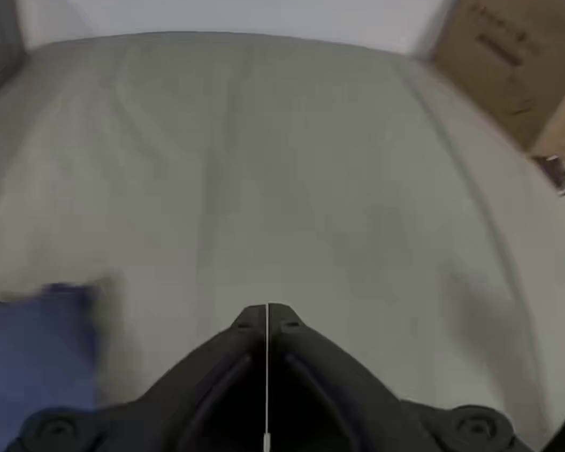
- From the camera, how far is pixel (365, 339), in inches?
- 13.1 in
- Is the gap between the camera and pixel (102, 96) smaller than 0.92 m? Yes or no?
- yes
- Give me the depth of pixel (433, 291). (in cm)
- 38.7 cm
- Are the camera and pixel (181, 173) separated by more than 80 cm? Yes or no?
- no
